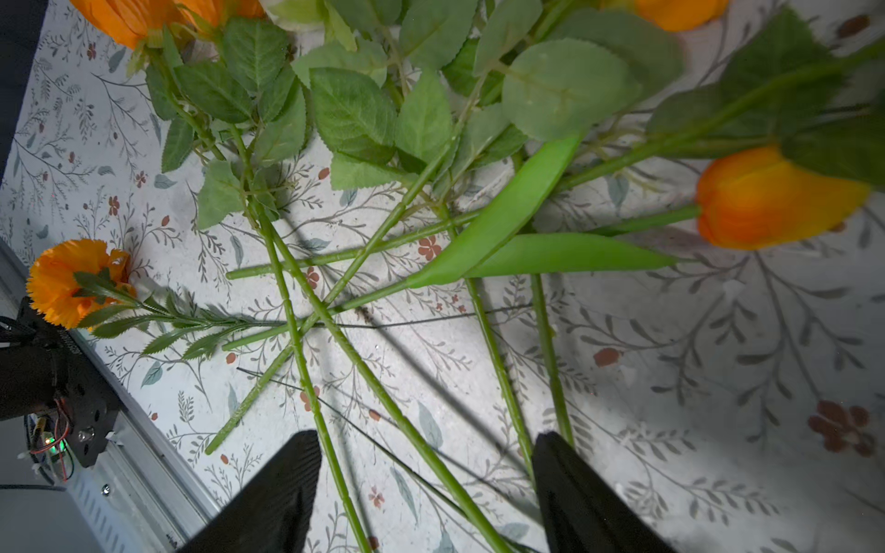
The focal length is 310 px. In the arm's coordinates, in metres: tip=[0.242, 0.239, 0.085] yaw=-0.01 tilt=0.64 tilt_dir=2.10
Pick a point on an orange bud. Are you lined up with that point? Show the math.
Orange bud: pixel (766, 202)
Spot straight below the gripper: (482, 383)
Gap right in the image ≈ 0.102 m
Gap up in the image ≈ 0.073 m
Image right, in the arm's axes = (cos(yaw), sin(yaw)) = (cos(-0.01), sin(-0.01)) = (1.000, -0.010)
Image up, in the arm's axes = (-sin(yaw), cos(yaw)) = (0.010, 1.000)
Move = gap right × image right + gap up × image up = 0.102 × (1.000, -0.010) + 0.073 × (0.010, 1.000) = (0.103, 0.072) m
Goal = tip + move = (0.242, 0.239) + (0.103, 0.072) = (0.345, 0.311) m
Distance to move = √(0.103² + 0.072²) = 0.126 m
Lined up (within 0.02 m)? 0.126 ≥ 0.02, so no
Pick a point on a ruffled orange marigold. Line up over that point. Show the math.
Ruffled orange marigold: pixel (78, 256)
Spot straight below the gripper: (482, 383)
Gap right in the image ≈ -0.312 m
Gap up in the image ≈ 0.071 m
Image right, in the arm's axes = (cos(yaw), sin(yaw)) = (cos(-0.01), sin(-0.01)) = (1.000, -0.010)
Image up, in the arm's axes = (-sin(yaw), cos(yaw)) = (0.010, 1.000)
Move = gap right × image right + gap up × image up = -0.312 × (1.000, -0.010) + 0.071 × (0.010, 1.000) = (-0.311, 0.074) m
Goal = tip + move = (0.242, 0.239) + (-0.311, 0.074) = (-0.069, 0.313) m
Distance to move = √((-0.311)² + 0.074²) = 0.320 m
Lined up before moving (within 0.02 m)? 0.320 ≥ 0.02, so no
